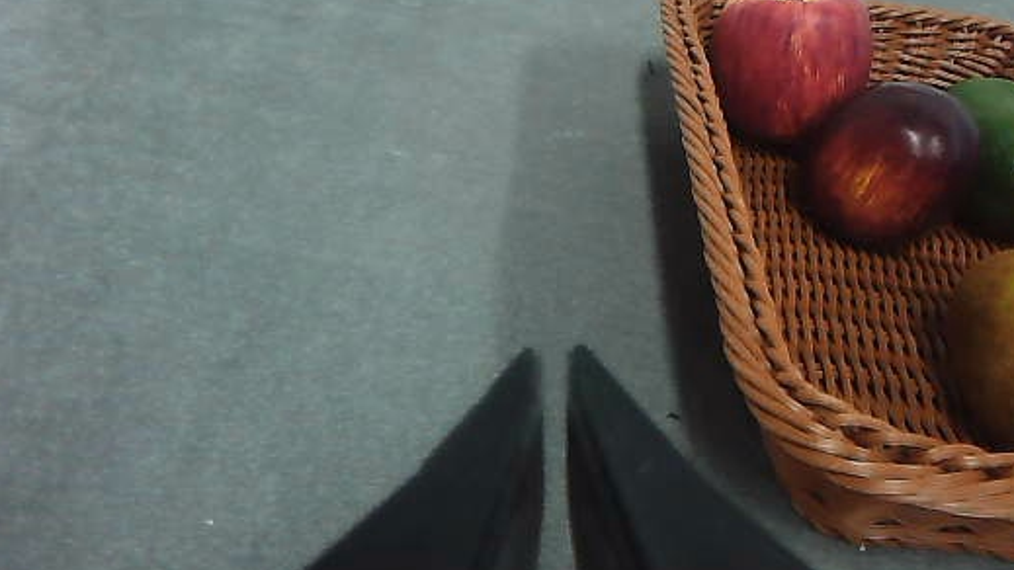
Of the pair the brown wicker basket at (835,446) and the dark purple fruit at (887,157), the one farther out is the dark purple fruit.
Along the camera's viewing axis, the red apple at (790,55) is 14.4 inches out.
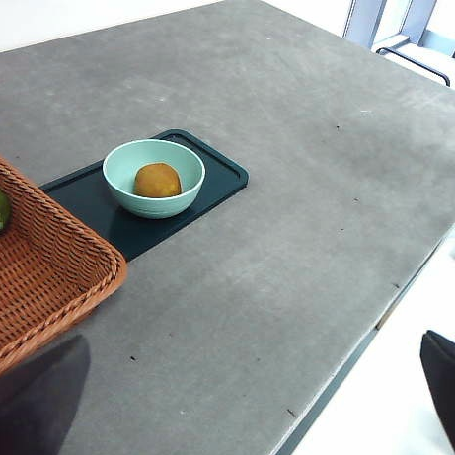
Along the camera's viewing axis, the yellowish fruit at (158,180) is 21.4 inches out.
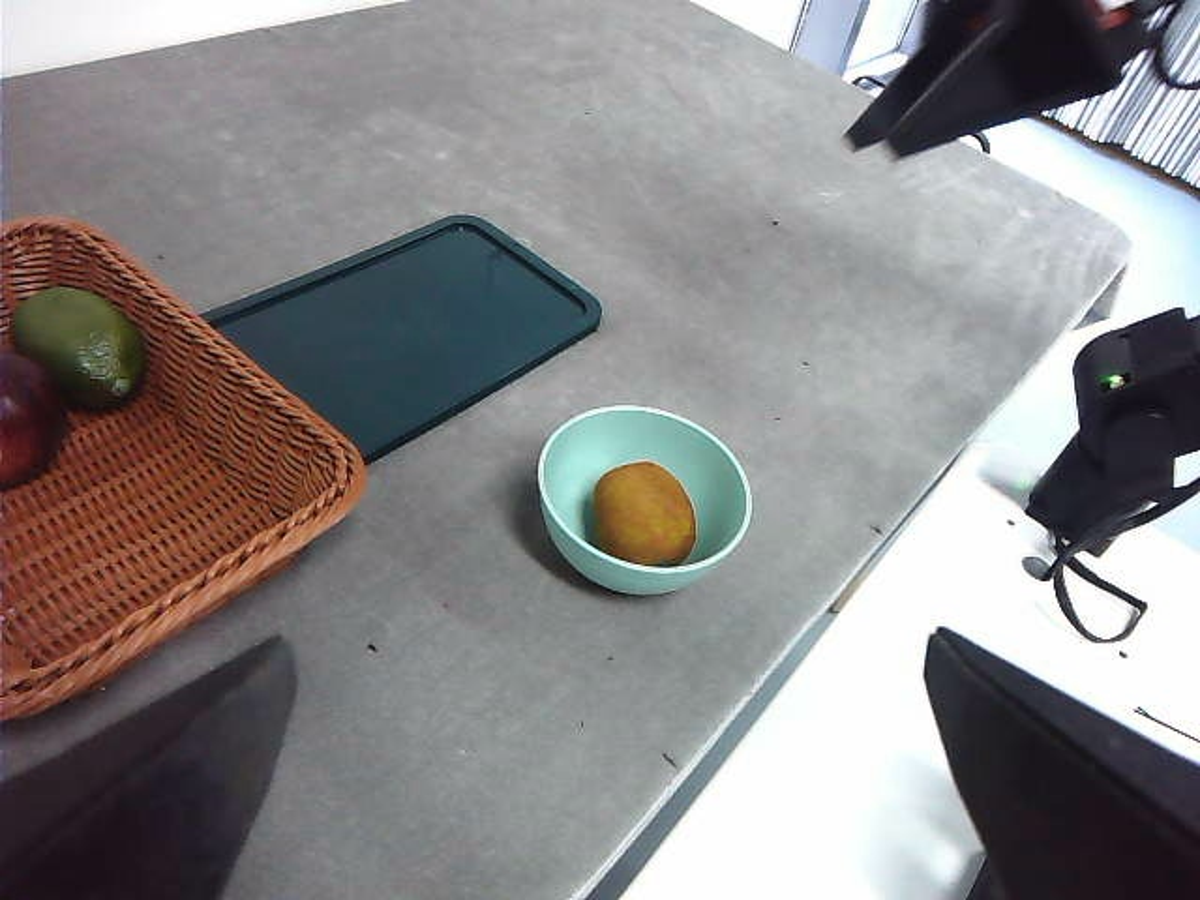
Along the camera's viewing axis, the yellowish fruit at (642,512) is 18.3 inches out.
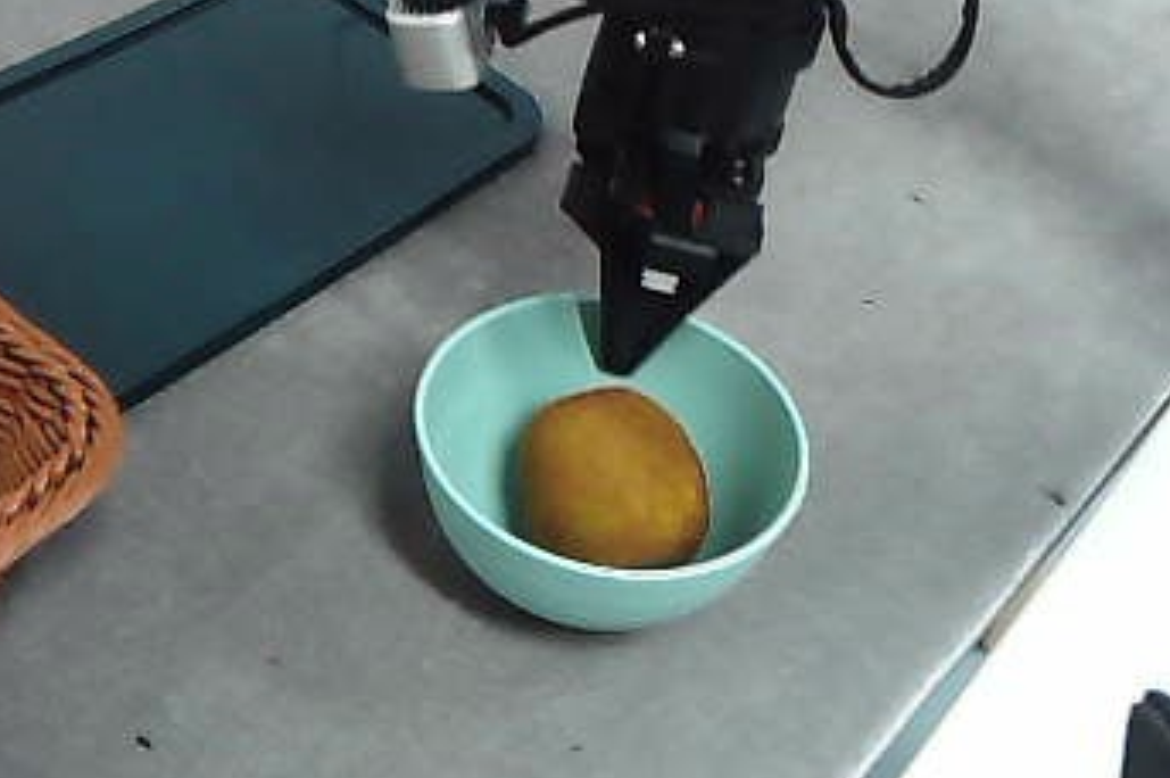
Along the camera's viewing axis, the brownish-orange fruit at (608,472) is 18.3 inches out.
